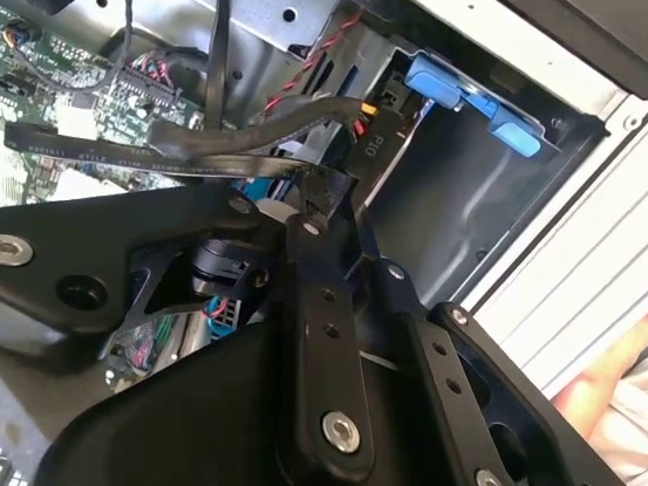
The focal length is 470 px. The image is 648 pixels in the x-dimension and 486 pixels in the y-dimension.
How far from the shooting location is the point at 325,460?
2.35 inches

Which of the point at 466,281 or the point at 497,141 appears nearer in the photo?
the point at 466,281

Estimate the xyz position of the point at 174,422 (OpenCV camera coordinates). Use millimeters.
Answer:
(-20, 24, 62)

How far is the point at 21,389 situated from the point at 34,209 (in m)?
0.030

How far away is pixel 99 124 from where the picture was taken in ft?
0.876

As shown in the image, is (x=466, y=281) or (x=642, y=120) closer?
(x=642, y=120)

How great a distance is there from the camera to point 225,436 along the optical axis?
6.4 cm

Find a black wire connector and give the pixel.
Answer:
(369, 136)

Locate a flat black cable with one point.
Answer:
(149, 158)

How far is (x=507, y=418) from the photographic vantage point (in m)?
0.098

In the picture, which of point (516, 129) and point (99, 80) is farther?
point (99, 80)

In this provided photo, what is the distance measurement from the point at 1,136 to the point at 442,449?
301 millimetres

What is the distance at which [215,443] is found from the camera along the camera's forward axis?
0.062 metres

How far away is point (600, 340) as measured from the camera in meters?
0.430

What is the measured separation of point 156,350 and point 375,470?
24.6 cm

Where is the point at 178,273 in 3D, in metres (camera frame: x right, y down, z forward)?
(-0.032, 0.007, 0.102)

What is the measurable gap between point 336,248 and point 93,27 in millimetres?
226

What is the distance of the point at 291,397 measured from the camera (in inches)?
2.69

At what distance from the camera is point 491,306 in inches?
15.64
